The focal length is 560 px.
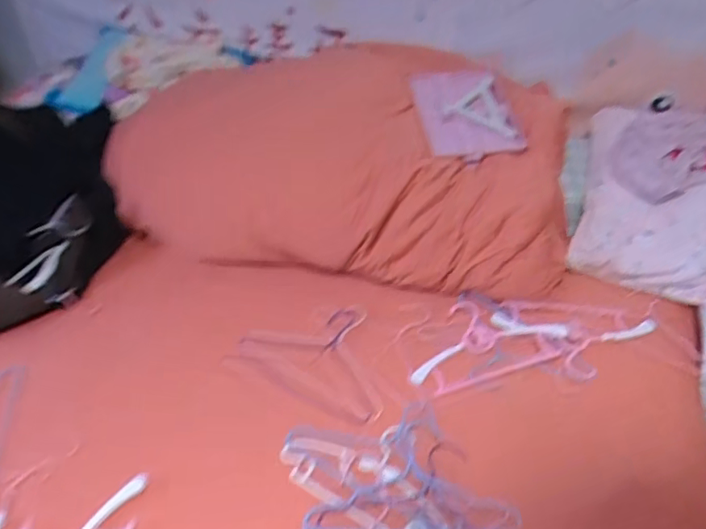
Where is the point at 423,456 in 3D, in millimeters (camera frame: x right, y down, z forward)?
(106, 288, 840)

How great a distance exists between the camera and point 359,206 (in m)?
1.10

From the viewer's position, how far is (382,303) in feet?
3.56

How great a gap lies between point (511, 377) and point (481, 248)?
24.8cm

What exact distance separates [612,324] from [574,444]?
0.878 feet

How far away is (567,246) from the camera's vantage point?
3.575 feet

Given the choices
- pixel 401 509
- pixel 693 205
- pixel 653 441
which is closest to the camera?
pixel 401 509

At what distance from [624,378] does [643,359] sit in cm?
6.8

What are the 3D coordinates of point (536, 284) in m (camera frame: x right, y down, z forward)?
(0.351, 0.038, 1.049)

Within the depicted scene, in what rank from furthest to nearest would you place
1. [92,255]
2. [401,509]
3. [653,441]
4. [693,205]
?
[92,255], [693,205], [653,441], [401,509]

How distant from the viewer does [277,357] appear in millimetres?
1015

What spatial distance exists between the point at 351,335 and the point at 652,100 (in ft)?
2.81

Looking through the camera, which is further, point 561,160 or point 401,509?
point 561,160

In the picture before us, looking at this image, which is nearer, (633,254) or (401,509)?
(401,509)

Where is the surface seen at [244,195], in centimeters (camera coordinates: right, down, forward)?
(-23.7, -15.1, 125.1)

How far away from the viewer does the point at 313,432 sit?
2.945 feet

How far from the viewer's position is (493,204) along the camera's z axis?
41.55 inches

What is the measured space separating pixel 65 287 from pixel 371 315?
61.7 cm

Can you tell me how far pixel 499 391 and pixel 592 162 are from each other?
1.851 feet

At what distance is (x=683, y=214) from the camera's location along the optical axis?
106.5 cm

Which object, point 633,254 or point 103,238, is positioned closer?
point 633,254

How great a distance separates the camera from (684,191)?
107.0 cm

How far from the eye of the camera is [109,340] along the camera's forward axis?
1.11 m
